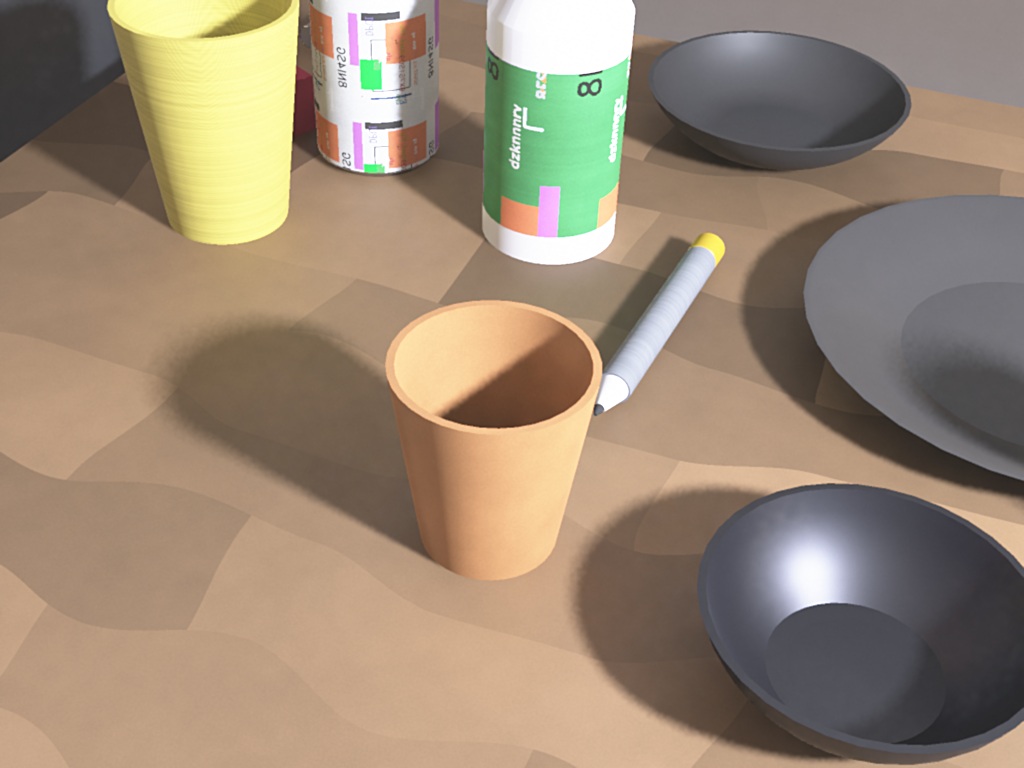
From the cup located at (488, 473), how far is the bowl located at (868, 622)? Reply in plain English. About 150 millimeters, straight-line.
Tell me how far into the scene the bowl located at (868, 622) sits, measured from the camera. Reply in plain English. That's 484 millimeters.
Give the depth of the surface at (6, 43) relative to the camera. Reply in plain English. 768 millimeters from the camera.
